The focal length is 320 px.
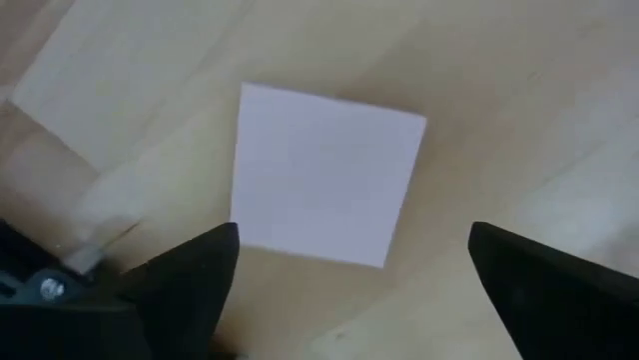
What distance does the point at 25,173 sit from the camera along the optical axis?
153mm

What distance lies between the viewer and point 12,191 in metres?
0.16

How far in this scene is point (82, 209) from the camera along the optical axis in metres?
0.16

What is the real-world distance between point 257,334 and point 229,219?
0.08m

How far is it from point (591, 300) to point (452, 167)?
3.61 inches

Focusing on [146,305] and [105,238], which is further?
[105,238]

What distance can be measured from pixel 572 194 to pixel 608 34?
2.74 inches

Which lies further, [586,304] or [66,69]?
[66,69]

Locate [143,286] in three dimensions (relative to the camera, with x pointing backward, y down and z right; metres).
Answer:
(-0.062, 0.020, -0.035)

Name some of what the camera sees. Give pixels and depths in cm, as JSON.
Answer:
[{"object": "flat pink square eraser", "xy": [324, 175], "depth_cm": 14.7}]

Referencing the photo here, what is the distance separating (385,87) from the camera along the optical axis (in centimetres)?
13.6

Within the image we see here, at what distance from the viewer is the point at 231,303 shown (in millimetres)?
181

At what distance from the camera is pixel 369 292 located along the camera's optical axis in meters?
0.18

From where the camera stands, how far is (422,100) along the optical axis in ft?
0.45

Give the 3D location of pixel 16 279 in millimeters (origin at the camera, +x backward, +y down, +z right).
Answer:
(-154, 46, -147)

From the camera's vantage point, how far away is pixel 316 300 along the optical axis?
0.18 meters

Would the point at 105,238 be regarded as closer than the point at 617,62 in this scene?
No

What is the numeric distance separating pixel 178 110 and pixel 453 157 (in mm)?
125
